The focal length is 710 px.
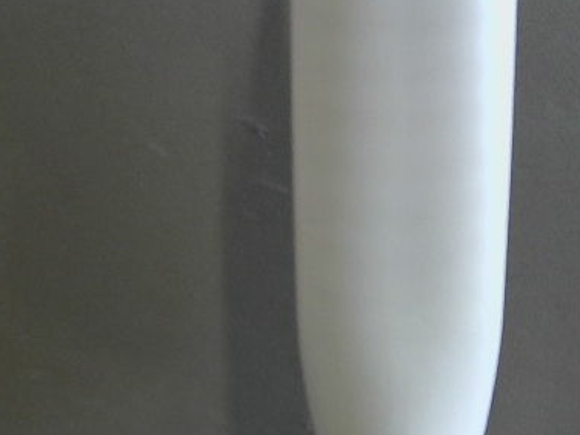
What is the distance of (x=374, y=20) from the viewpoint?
107mm

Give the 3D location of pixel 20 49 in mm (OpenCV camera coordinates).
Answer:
(-84, -53, 227)

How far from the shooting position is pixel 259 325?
223 millimetres

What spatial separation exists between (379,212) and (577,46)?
13.1 cm

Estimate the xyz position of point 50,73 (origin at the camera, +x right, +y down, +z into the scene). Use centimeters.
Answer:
(-7.5, -4.5, 22.6)

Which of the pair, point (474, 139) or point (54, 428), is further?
point (54, 428)

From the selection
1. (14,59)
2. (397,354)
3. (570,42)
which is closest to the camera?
(397,354)

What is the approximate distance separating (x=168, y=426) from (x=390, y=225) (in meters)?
0.147

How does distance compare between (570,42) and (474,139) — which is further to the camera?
(570,42)

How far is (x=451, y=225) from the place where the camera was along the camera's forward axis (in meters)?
0.108

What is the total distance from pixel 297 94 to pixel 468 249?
37 mm

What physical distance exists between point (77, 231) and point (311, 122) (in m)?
0.135

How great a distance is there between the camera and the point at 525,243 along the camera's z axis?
0.212m

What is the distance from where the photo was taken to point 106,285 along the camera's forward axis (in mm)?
228

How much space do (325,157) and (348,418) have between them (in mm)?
42

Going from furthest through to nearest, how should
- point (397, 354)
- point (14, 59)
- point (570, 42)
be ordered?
point (14, 59)
point (570, 42)
point (397, 354)

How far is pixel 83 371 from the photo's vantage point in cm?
23.1

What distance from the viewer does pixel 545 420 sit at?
0.703 feet

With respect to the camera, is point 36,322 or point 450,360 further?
point 36,322

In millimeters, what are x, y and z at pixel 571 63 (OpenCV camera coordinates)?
(84, -46, 207)

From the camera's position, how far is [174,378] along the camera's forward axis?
227mm

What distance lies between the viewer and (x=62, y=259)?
229mm

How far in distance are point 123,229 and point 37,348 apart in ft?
0.155
